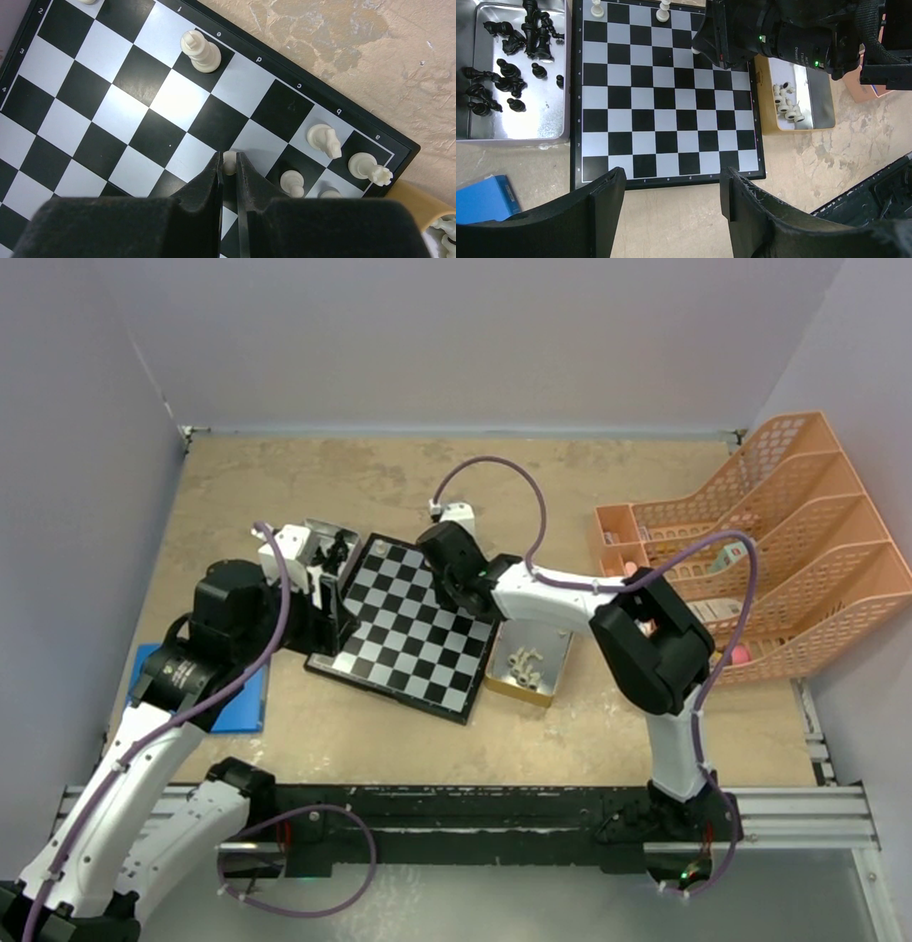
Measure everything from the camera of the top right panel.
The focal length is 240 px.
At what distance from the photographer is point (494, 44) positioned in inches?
12.48

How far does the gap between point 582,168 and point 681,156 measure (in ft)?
0.430

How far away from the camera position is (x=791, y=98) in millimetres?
426

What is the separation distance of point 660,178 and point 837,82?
1.293 feet

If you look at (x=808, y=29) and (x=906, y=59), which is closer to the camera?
(x=906, y=59)

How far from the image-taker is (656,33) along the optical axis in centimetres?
36.4

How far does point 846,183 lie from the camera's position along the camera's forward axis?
435mm

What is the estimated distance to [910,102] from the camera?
51.5 cm

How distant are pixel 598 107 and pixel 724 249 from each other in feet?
0.899

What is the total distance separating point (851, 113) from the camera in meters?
0.464

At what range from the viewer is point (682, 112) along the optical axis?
355 mm

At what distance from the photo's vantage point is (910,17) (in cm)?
16.2

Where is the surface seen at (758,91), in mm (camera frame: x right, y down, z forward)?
(122, -61, 394)

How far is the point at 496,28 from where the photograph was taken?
31.2 centimetres

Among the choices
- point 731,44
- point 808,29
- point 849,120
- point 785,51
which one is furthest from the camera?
point 849,120

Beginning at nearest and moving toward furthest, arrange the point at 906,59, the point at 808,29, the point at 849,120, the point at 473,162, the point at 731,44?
the point at 906,59 → the point at 808,29 → the point at 731,44 → the point at 473,162 → the point at 849,120

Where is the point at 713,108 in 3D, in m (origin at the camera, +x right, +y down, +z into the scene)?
(0.044, -0.031, 0.369)

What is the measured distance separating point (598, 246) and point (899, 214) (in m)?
0.568

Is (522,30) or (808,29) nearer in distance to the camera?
(808,29)

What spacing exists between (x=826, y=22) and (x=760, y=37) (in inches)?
2.65

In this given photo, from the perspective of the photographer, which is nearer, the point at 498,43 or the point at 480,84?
the point at 480,84

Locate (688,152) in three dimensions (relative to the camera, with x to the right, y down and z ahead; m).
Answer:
(0.006, 0.034, 0.347)

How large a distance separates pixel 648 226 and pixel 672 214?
38 millimetres
